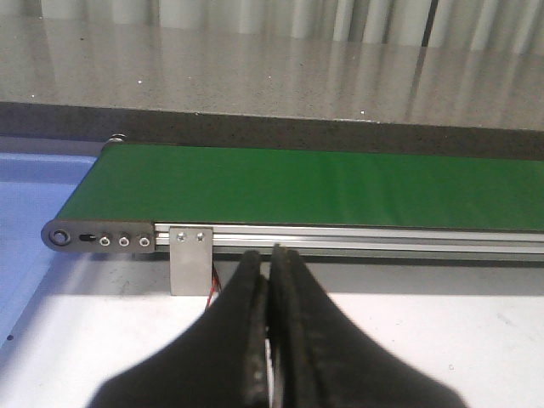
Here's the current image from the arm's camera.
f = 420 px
<question>Which is closer to where the photo was taken from, the point at [235, 368] or the blue tray seen at [35, 204]?</question>
<answer>point at [235, 368]</answer>
<question>In this photo, does the point at [142, 304] lie less than 690 millimetres from the point the shot was taken from? Reply YES or NO.</question>
<answer>YES.</answer>
<question>If you measured from the camera, would the point at [326, 147] or the point at [410, 266] be closer?</question>
<answer>point at [410, 266]</answer>
